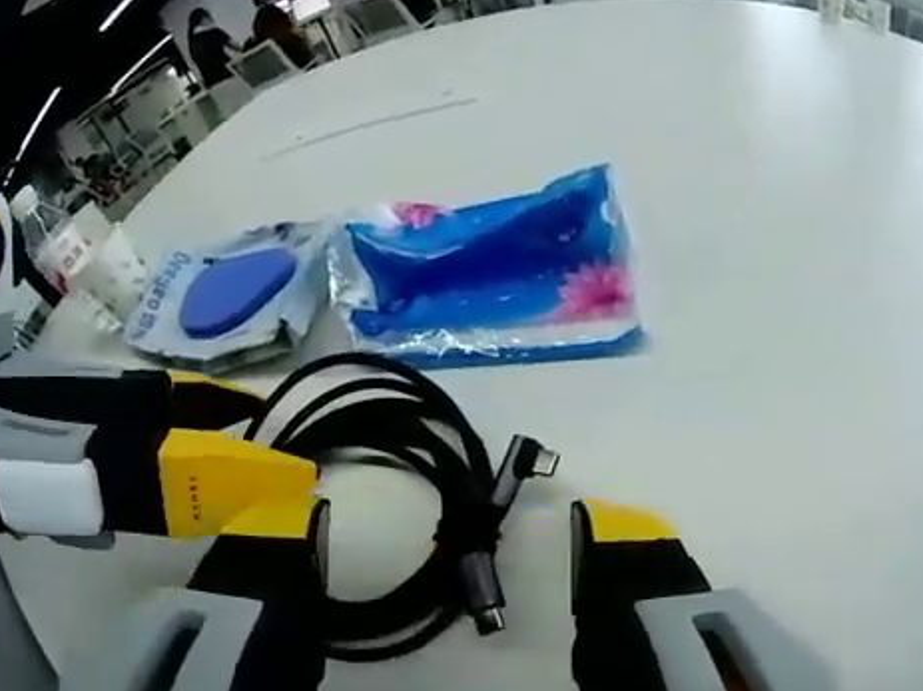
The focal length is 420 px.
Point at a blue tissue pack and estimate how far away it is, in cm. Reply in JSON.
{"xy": [497, 263], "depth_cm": 18.5}
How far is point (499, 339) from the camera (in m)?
0.17
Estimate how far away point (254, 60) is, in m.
2.24
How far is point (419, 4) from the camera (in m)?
2.05
